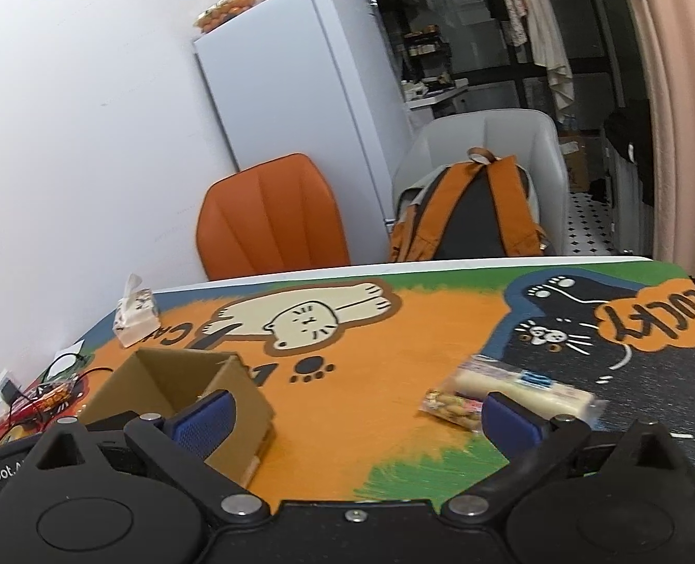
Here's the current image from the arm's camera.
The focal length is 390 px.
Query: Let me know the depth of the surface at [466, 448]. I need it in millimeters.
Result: 278 mm
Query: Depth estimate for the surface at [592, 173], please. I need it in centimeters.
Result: 234.7 cm
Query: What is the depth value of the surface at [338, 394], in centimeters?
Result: 38.5 cm
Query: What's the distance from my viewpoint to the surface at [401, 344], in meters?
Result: 0.427 m
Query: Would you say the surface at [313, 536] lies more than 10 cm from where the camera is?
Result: no
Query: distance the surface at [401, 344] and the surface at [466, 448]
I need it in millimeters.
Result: 165 mm
